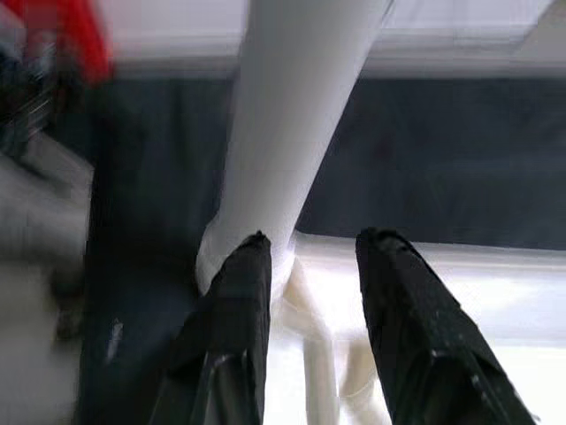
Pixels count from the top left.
Range to the point at x=202, y=233?
Options: 9 cm | 25 cm | 15 cm | 41 cm
25 cm
Now find how far the point at x=180, y=197 is from the point at x=202, y=233.
Options: 3 cm | 2 cm
3 cm
From this vantage point, how far off is the point at x=498, y=368?
Options: 6 cm | 11 cm
6 cm
If I drew a straight line from the point at x=410, y=167 to the point at x=138, y=168, how long would it be?
Options: 51 cm | 11 cm | 109 cm | 23 cm
23 cm
depth of the point at x=410, y=167
Options: 56 cm | 33 cm
33 cm
